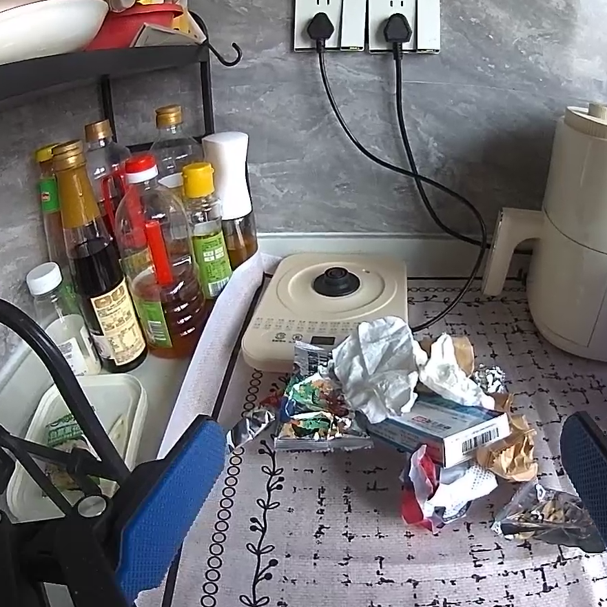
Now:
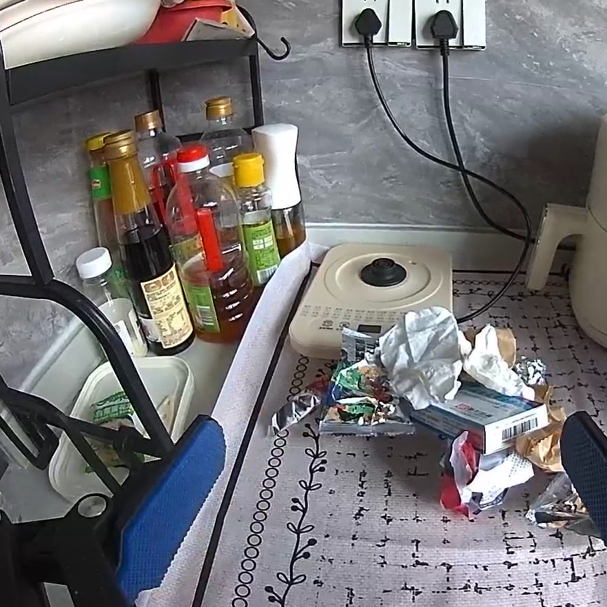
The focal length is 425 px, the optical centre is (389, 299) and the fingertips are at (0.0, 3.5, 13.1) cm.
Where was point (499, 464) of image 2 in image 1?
[460, 476]
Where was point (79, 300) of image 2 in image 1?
[22, 320]
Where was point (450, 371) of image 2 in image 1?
[405, 382]
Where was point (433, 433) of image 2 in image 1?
[391, 446]
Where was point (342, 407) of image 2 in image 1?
[297, 423]
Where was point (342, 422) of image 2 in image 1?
[297, 437]
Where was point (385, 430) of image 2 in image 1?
[342, 445]
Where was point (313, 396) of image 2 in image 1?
[267, 412]
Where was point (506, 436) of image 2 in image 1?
[466, 448]
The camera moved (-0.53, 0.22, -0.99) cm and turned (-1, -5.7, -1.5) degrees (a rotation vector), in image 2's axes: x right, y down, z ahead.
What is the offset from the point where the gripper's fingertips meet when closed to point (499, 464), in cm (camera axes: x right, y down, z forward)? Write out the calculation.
In image 1: (460, 476)
Lens distortion: too large to triangulate
Depth by eye ≈ 27.5 cm
Right of the camera ≈ 7.7 cm
Down from the camera ≈ 11.5 cm
From the fingertips = (right, down, depth) - fingertips = (7.7, 11.5, 27.5) - (0.0, 3.5, 13.1) = (7.7, 8.0, 14.4) cm
Is that point where the fingertips would close? no
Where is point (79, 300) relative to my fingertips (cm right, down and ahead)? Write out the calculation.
In image 1: (22, 320)
Lens distortion: too large to triangulate
Depth by eye ≈ 18.7 cm
Right of the camera ≈ -17.0 cm
Down from the camera ≈ 0.0 cm
From the fingertips = (right, down, depth) - fingertips = (-17.0, 0.0, 18.7) - (0.0, 3.5, 13.1) = (-17.0, -3.5, 5.6) cm
Is that point where the fingertips would close? no
